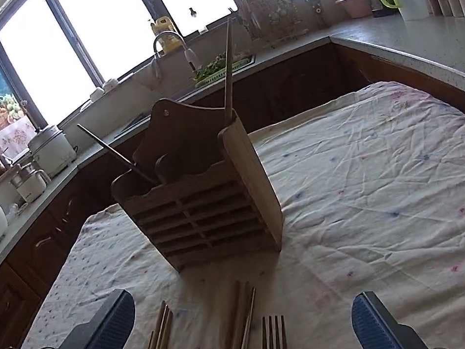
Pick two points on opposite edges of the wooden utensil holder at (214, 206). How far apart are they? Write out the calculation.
True size ≈ 18.8 cm
Opposite edges: (153, 107), (223, 257)
Size in pixels = √((223 - 153)² + (257 - 107)²) = 166 px
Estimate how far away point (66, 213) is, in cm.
133.4
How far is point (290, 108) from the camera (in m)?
1.283
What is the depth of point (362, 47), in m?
0.743
